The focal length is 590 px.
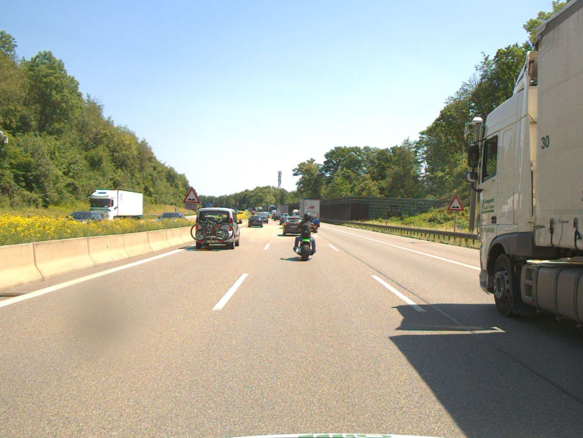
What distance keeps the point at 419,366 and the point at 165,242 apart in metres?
21.7

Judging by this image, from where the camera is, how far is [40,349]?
6942 millimetres

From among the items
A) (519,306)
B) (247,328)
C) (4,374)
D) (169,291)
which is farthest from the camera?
(169,291)

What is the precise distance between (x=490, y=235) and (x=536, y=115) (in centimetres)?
253

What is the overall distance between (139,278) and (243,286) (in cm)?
304

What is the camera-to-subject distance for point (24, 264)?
42.4ft

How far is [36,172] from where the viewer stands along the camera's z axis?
3089 inches

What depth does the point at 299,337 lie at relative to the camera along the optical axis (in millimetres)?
7599

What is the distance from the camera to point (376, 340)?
7417mm

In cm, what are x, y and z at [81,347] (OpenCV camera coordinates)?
(-243, 142, 693)

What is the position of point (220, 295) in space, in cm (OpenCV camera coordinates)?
(-138, 142, 1154)

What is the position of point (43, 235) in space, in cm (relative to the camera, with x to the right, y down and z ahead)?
(-618, 39, 1497)

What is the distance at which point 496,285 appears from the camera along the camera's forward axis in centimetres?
996

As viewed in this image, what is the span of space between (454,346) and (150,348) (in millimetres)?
3641

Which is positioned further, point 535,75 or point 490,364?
point 535,75

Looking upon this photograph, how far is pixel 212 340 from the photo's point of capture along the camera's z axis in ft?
24.5

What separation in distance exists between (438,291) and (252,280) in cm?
442

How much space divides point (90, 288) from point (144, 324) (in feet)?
15.0

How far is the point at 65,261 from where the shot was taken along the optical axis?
1508 cm

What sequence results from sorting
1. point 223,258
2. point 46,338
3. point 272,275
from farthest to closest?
point 223,258, point 272,275, point 46,338

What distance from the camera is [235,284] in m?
13.3

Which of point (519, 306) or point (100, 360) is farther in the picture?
point (519, 306)

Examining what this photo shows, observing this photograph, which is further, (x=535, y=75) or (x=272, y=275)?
(x=272, y=275)
